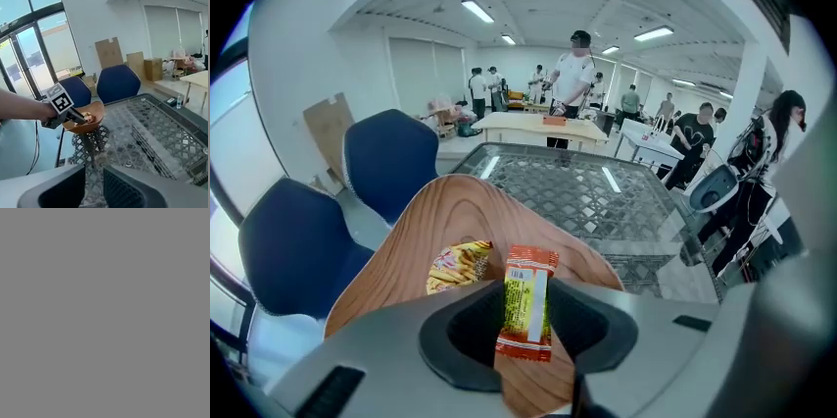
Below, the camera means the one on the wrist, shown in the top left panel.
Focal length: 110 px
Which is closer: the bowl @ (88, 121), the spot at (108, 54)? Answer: bowl @ (88, 121)
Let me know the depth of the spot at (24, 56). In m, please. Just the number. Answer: 2.897
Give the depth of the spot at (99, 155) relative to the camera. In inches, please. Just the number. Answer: 16.2
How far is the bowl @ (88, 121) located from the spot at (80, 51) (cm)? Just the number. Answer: 311.1
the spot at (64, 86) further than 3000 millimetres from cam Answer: No
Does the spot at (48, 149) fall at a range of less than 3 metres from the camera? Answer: Yes
